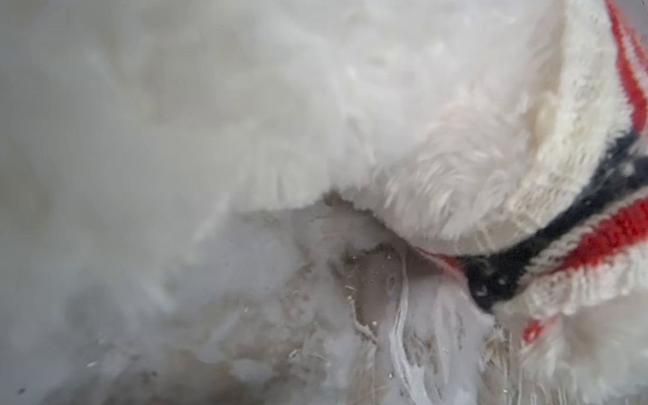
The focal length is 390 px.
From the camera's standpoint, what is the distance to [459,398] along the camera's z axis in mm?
151

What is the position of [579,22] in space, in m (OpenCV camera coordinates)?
(0.054, -0.035, 0.082)

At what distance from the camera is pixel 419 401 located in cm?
14.2

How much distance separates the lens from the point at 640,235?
0.237 feet

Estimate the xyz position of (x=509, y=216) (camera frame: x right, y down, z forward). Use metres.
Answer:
(0.040, 0.003, 0.080)

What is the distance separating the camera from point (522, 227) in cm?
8.0

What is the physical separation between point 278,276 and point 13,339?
0.226 ft

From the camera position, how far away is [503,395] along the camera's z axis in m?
0.162

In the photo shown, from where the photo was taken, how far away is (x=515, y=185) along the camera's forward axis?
7.9cm

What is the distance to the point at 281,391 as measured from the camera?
12.2 cm

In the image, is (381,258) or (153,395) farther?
(381,258)

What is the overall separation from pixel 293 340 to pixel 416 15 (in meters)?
0.098

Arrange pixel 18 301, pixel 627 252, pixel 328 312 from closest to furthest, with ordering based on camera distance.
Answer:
1. pixel 627 252
2. pixel 18 301
3. pixel 328 312

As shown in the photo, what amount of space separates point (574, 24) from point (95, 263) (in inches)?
5.12

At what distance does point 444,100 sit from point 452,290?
11.4cm

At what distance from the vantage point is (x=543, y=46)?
0.266ft

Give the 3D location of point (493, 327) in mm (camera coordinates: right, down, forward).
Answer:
(82, 56, 174)

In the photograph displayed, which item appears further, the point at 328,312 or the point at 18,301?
the point at 328,312

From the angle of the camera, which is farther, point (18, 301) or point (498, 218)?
point (18, 301)

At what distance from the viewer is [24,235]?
0.112 meters

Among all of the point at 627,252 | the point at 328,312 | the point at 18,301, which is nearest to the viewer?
the point at 627,252

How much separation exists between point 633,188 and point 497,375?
11.9 centimetres
